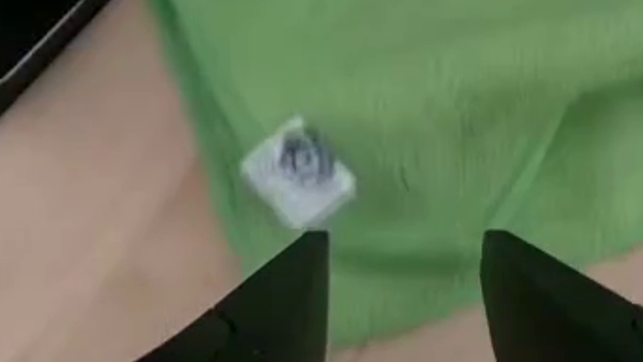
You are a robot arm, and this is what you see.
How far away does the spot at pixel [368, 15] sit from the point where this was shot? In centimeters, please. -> 17.1
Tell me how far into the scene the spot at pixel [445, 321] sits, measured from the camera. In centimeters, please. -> 14.3
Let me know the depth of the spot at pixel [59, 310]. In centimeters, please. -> 15.0
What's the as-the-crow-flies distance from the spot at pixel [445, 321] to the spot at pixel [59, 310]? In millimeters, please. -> 91
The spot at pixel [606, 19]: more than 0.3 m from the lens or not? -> nope
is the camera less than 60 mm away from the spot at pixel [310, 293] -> nope
